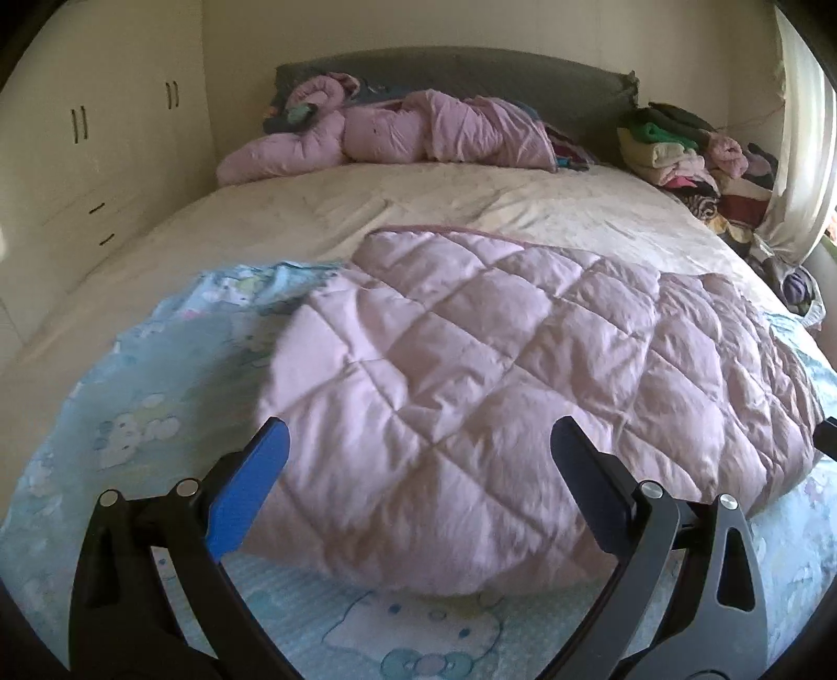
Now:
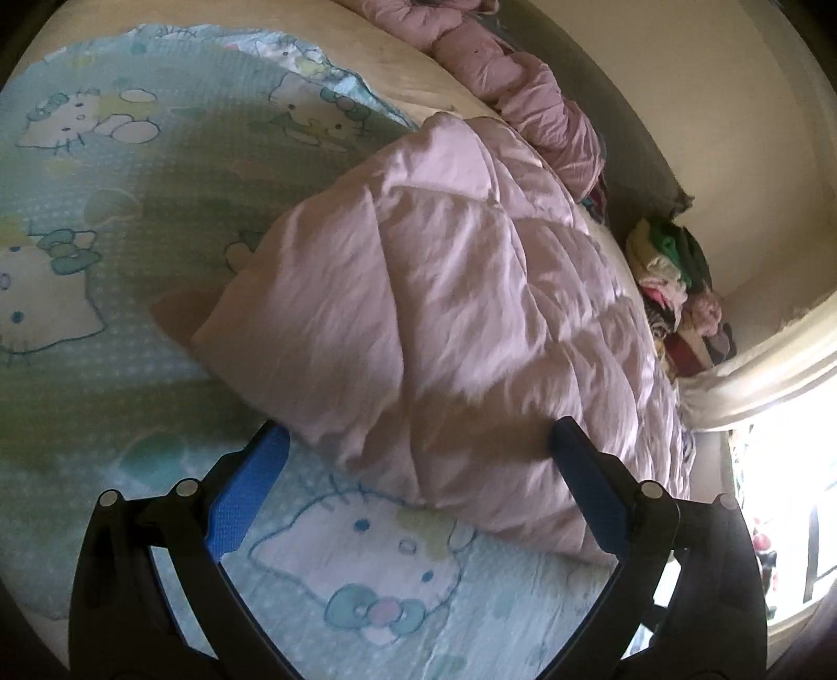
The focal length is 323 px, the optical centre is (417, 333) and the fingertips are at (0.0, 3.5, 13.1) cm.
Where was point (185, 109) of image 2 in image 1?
[185, 392]
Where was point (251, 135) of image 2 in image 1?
[233, 386]
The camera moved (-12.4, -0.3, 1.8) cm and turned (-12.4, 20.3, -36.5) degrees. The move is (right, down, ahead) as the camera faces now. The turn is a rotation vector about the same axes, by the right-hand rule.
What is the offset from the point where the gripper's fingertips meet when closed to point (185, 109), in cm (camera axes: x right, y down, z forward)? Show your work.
Same point in image 1: (185, 392)
Lens distortion: large, but it has little effect on this depth
Without the rotation = (185, 392) rotated by (12.4, -20.3, 36.5) degrees = (-28, 63)
Shift in x = -28 - 185 = -213 px
Pixels from centre = -28 - 417 = -445 px
Depth = (focal length × move right - pixels from centre × move ahead) / shift = (323 × (-12.4) - (-445) × 1.8) / (-213) = (-4005.2 - (-801)) / (-213) = -3204.2 / (-213) = 15.0 cm
Right of the camera ≈ -17.7 cm
Down from the camera ≈ -17.0 cm
Offset = (right, down, depth) - fingertips = (-17.7, -17.0, 15.0) - (0.0, 3.5, 13.1) = (-17.7, -20.5, 1.9) cm
Is that point where the fingertips would close? no
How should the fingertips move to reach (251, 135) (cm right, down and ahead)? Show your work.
Same point in image 1: (233, 386)
Lens distortion: large, but it has little effect on this depth
Without the rotation = (233, 386) rotated by (12.4, -20.3, 36.5) degrees = (62, 114)
Shift in x = 62 - 251 = -189 px
Pixels from centre = 62 - 417 = -355 px
Depth = (focal length × move right - pixels from centre × move ahead) / shift = (323 × (-12.4) - (-355) × 1.8) / (-189) = (-4005.2 - (-639)) / (-189) = -3366.2 / (-189) = 17.8 cm
Right of the camera ≈ -12.0 cm
Down from the camera ≈ -14.2 cm
Offset = (right, down, depth) - fingertips = (-12.0, -14.2, 17.8) - (0.0, 3.5, 13.1) = (-12.0, -17.7, 4.7) cm
Is that point where the fingertips would close? no
